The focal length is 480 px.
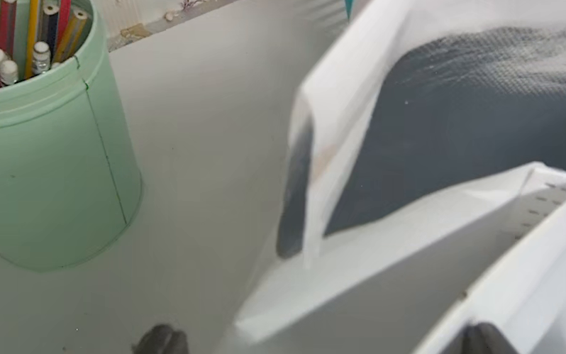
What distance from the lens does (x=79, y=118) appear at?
0.277 meters

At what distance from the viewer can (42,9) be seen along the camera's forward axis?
0.941 ft

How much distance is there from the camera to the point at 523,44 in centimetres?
11.2

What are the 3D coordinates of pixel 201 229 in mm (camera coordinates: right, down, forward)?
(-59, 32, 378)

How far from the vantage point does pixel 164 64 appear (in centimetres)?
47.6

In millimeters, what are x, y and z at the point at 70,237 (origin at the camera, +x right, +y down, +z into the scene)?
(-135, 32, 337)

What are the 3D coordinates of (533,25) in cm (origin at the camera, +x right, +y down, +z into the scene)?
(6.1, -3.4, 10.8)

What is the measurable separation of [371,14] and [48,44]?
10.36 inches

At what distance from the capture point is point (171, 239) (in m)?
0.373

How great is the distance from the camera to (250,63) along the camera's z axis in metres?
0.481

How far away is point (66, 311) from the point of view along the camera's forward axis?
344 mm

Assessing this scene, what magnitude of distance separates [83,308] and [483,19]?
317mm

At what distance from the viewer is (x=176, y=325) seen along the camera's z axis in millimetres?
340

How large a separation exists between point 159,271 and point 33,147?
12.8 cm

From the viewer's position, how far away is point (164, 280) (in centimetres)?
35.6
